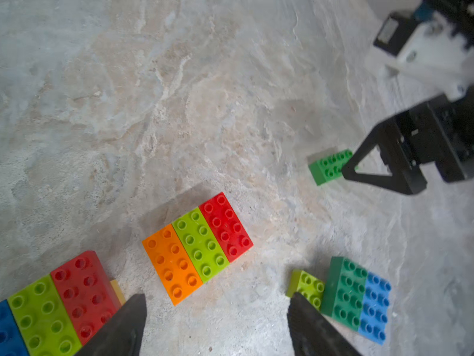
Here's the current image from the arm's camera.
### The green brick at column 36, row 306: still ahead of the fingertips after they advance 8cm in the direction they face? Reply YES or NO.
NO

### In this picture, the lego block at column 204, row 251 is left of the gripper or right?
left

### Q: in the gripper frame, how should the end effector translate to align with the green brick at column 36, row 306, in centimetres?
14.3cm left / 6.2cm down

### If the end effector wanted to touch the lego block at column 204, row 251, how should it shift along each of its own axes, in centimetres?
1.3cm left / 5.1cm down / 8.3cm forward

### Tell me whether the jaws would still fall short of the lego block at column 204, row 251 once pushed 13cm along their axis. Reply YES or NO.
NO

